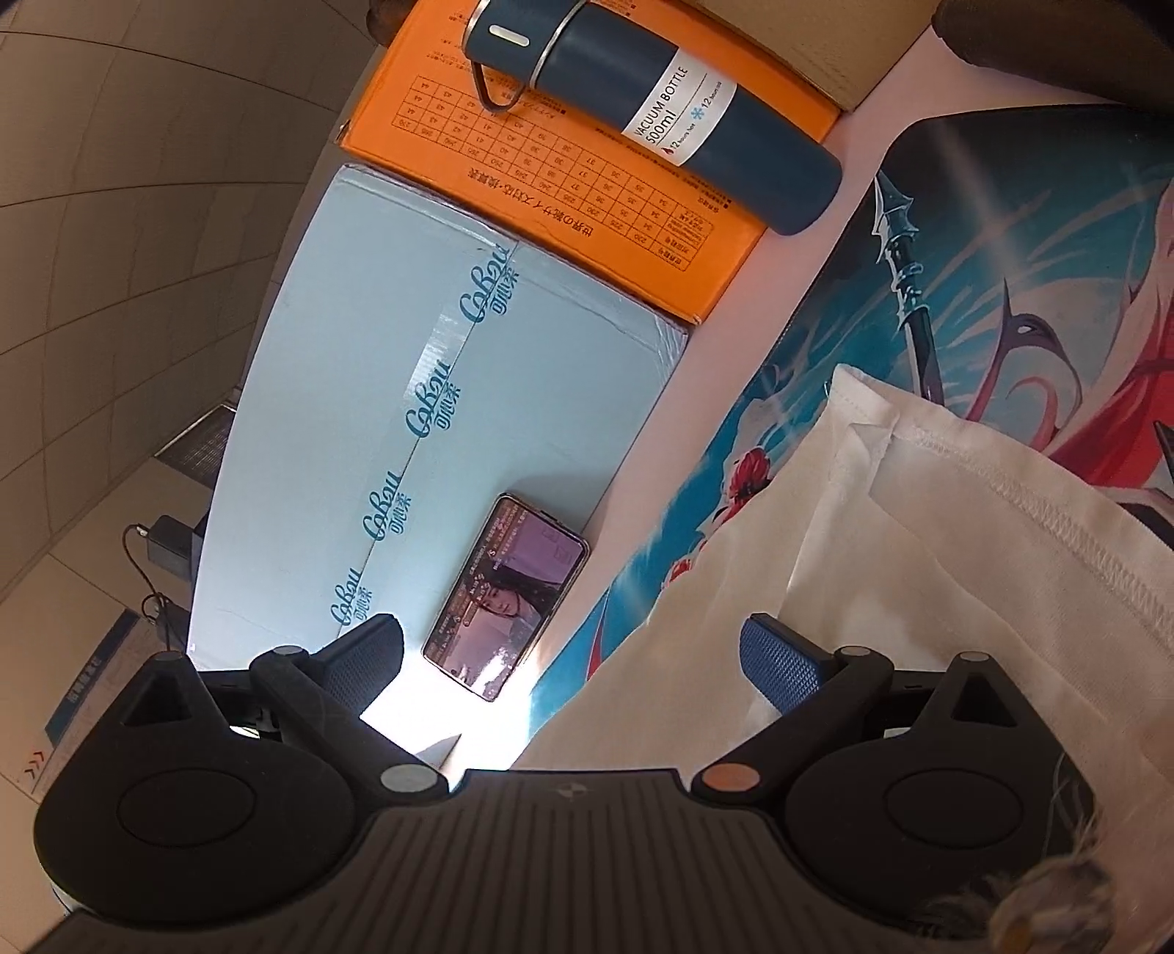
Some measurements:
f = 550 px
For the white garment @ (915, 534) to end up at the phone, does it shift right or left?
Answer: left
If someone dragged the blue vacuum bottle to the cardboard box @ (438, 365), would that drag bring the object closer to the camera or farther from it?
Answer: farther
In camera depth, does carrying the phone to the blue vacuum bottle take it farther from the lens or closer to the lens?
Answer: closer
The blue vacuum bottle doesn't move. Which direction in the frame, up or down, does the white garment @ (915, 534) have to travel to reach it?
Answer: up
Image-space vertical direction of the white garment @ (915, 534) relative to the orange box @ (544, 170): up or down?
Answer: down
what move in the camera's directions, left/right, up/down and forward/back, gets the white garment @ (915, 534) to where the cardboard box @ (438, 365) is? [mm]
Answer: left 182 millimetres, up 96 millimetres, forward 232 millimetres
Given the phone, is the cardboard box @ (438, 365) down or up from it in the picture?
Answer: up
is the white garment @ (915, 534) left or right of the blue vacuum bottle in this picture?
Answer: right
